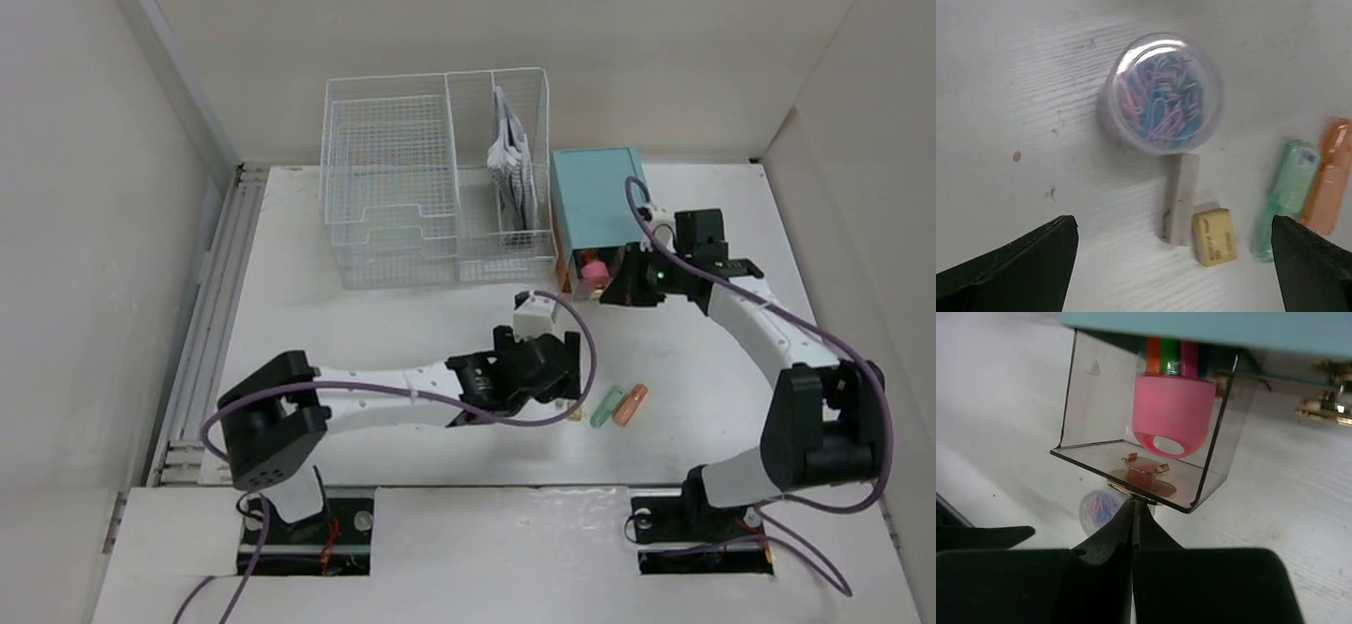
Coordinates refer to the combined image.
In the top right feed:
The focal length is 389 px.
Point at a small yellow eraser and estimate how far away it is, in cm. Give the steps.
Position in the image: (1214, 236)
Endpoints: (1209, 211), (1219, 263)
Apparent size = √((1219 − 1209)² + (263 − 211)²) = 53 px
Actual size ≈ 3.3 cm
Depth = focal length × actual size ÷ apparent size = 389 × 3.3 ÷ 53 = 24.2 cm
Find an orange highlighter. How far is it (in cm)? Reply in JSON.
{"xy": [1329, 174], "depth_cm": 26.8}
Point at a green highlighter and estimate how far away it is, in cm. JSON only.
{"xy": [1285, 198], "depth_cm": 25.7}
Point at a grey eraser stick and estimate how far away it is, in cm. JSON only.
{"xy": [1182, 196], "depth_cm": 22.8}
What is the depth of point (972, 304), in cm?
7.9
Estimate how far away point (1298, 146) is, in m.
0.260
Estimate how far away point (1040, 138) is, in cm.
21.8
